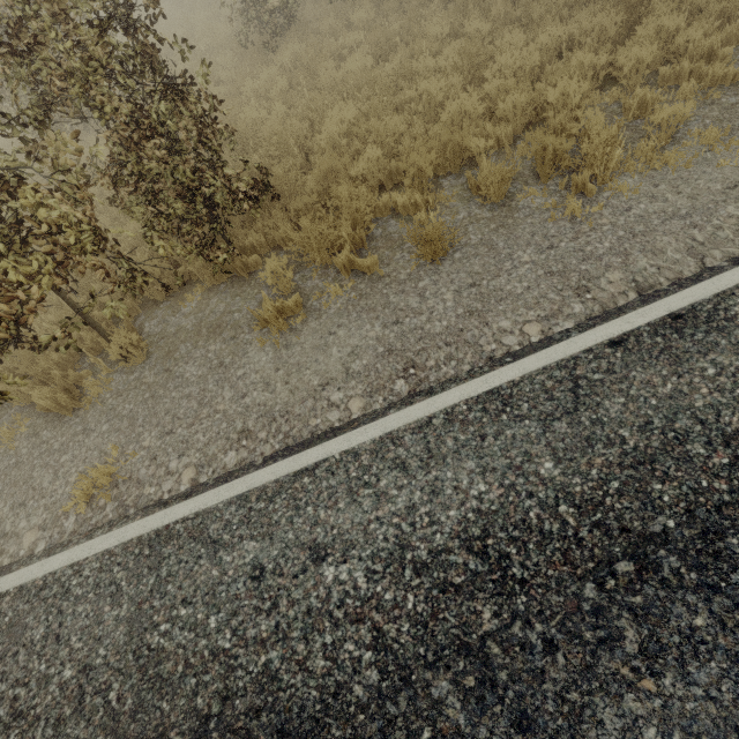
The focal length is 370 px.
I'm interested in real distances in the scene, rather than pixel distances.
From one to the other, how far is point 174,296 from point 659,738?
22.7ft

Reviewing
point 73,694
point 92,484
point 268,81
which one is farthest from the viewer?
point 268,81

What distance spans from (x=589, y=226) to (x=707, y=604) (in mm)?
3759

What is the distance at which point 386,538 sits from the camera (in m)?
2.96

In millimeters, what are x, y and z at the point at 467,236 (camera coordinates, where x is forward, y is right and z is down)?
(4777, 1262, -1724)

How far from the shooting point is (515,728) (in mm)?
2186

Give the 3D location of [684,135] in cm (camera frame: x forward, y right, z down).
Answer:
(467, 398, -295)

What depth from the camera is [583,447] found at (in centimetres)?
292

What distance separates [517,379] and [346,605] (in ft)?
7.78

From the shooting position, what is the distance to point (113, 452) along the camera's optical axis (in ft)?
14.5

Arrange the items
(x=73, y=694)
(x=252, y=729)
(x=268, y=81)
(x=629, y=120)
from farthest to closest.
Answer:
(x=268, y=81) > (x=629, y=120) > (x=73, y=694) > (x=252, y=729)

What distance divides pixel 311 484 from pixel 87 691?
2.34 metres

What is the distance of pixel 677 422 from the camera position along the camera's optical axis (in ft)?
9.30

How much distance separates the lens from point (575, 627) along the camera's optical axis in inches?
92.7

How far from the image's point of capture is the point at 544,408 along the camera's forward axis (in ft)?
10.5

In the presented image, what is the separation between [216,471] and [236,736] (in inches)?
83.0

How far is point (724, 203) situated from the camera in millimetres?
3988

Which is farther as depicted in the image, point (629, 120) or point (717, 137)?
point (629, 120)

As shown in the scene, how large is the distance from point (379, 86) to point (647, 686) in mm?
8910

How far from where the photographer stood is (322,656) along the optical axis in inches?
104

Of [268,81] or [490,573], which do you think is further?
[268,81]

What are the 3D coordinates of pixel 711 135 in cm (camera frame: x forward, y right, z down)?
(438, 406, -277)

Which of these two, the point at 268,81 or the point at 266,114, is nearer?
the point at 266,114
